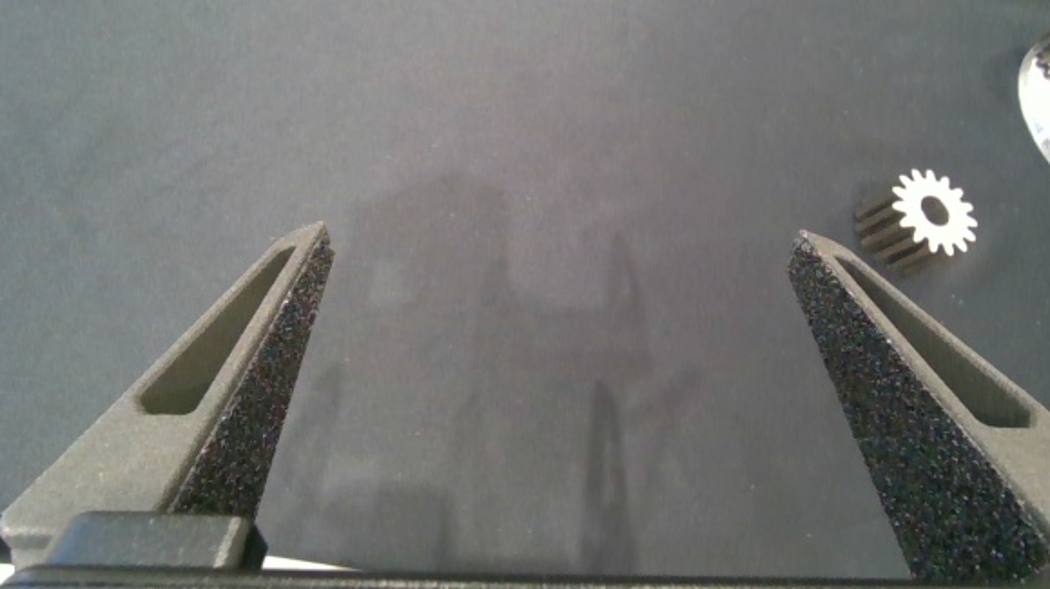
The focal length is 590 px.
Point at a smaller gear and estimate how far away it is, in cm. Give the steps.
Location: (916, 223)
Edge pixels: (900, 177), (927, 256)
Size in pixels = sqrt((927 - 900)**2 + (256 - 177)**2) = 83 px
Real size ~ 3.7 cm
Distance from the camera = focal length * real size / size in pixels = 590 * 3.7 / 83 = 26.3 cm
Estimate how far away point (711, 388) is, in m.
0.236
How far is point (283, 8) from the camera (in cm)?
25.8
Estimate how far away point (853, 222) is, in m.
0.277
